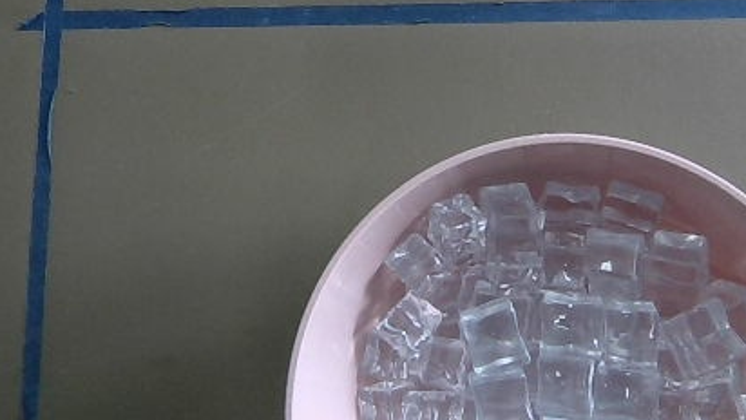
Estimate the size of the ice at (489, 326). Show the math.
Real size ≈ 2.5 cm
Edge pixels: (483, 305), (501, 363)
Size in the image = √((501 - 483)² + (363 - 305)²) = 61 px
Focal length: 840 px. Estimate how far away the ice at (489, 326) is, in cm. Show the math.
Depth = focal length × real size / size in the image = 840 × 2.5 / 61 = 34.4 cm
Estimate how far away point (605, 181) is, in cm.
34.1
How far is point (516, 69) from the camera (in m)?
0.403
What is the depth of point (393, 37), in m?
0.412
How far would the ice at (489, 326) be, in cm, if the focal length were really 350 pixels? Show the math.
Depth = focal length × real size / size in the image = 350 × 2.5 / 61 = 14.3 cm
